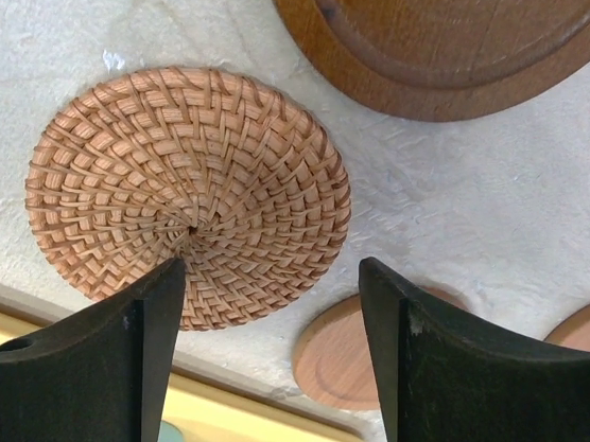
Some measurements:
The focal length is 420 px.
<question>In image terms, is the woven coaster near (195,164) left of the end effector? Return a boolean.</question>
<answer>True</answer>
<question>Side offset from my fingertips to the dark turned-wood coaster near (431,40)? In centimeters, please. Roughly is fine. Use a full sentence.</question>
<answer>Relative to the jaws, the side-to-side position of the dark turned-wood coaster near (431,40) is 4 cm to the right.</answer>
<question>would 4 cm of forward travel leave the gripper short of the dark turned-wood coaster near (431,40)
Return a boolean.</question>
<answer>False</answer>
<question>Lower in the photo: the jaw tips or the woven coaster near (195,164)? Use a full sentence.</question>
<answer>The jaw tips are lower in the photo.</answer>
